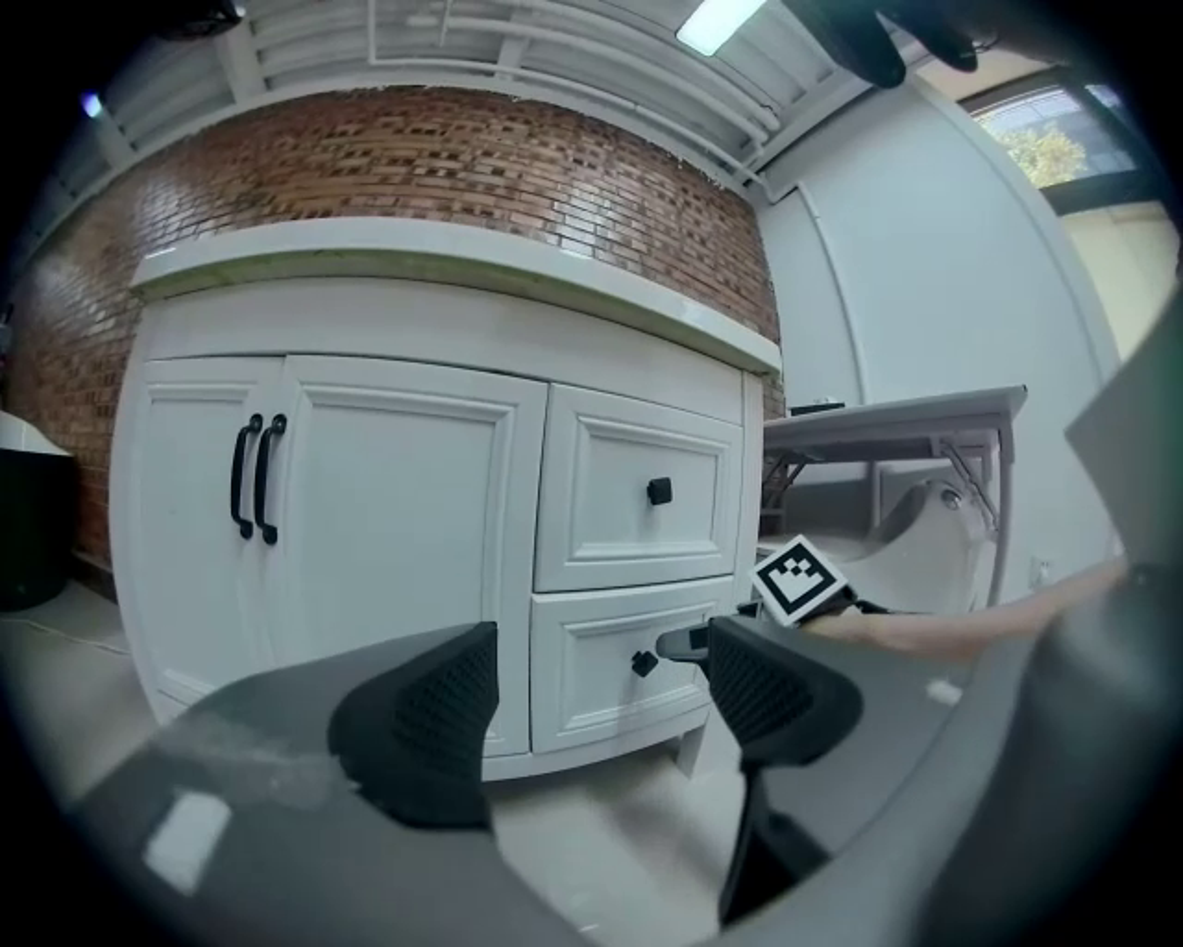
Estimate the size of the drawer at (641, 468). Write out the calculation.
True size ~ 21.5 cm
Edges: (632, 585), (647, 404)
Size in the image = sqrt((647 - 632)**2 + (585 - 404)**2) = 182 px
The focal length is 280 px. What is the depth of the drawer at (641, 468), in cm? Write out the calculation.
Distance from the camera = focal length * true size / size in the image = 280 * 21.5 / 182 = 33.1 cm
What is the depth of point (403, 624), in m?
0.225
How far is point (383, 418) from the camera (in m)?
0.227
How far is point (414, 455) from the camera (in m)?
0.238
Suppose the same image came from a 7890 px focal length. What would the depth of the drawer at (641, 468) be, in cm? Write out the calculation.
Distance from the camera = focal length * true size / size in the image = 7890 * 21.5 / 182 = 932.1 cm
